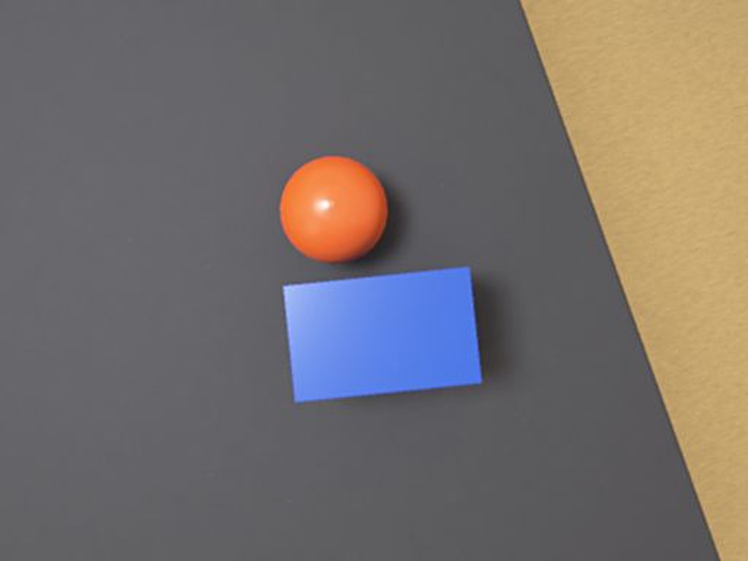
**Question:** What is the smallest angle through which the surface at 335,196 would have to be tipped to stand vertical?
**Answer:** Approx. 81 degrees

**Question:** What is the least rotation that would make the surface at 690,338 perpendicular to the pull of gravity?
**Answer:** Approx. 0 degrees

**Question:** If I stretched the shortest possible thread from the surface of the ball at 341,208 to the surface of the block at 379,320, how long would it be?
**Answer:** Approx. 1.2 centimeters

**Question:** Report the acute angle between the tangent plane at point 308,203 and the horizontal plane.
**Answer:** Approx. 24 degrees

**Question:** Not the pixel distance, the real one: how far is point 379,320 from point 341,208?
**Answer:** Approx. 7.1 centimeters

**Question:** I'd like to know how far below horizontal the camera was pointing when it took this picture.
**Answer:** Approx. 89 degrees

